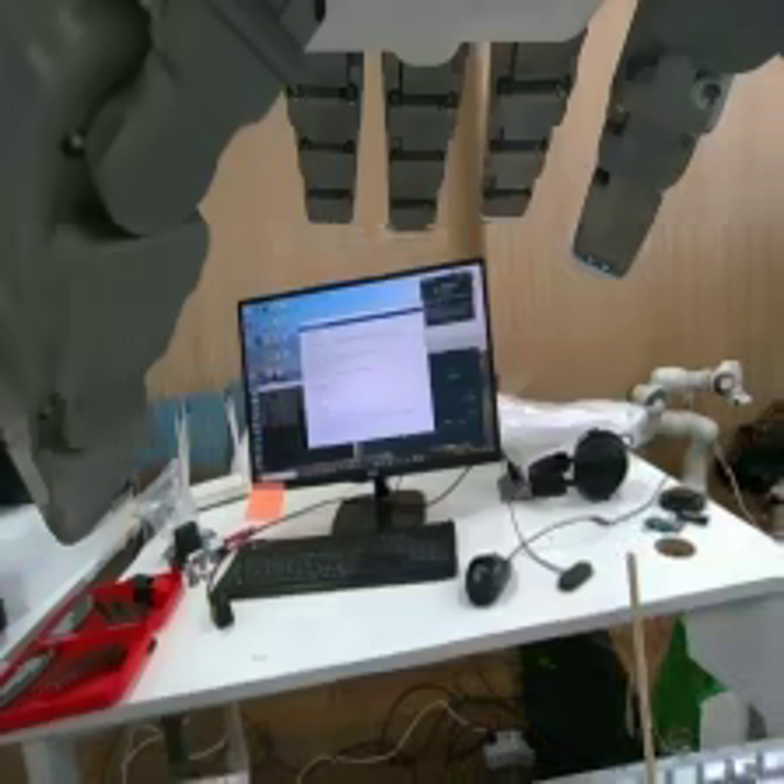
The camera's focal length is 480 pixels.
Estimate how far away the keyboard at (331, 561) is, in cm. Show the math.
True size ≈ 42.9 cm
Edge pixels: (227, 572), (453, 550)
Size in the image = √((453 − 227)² + (572 − 550)²) = 227 px
Depth = focal length × true size ÷ size in the image = 480 × 42.9 ÷ 227 = 90.7 cm
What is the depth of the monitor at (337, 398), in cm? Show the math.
True size ≈ 53.1 cm
Edge pixels: (250, 406), (494, 385)
Size in the image = √((494 − 250)² + (406 − 385)²) = 245 px
Depth = focal length × true size ÷ size in the image = 480 × 53.1 ÷ 245 = 104.0 cm
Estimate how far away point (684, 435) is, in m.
2.49
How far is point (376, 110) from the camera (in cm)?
268.3
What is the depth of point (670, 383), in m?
2.45
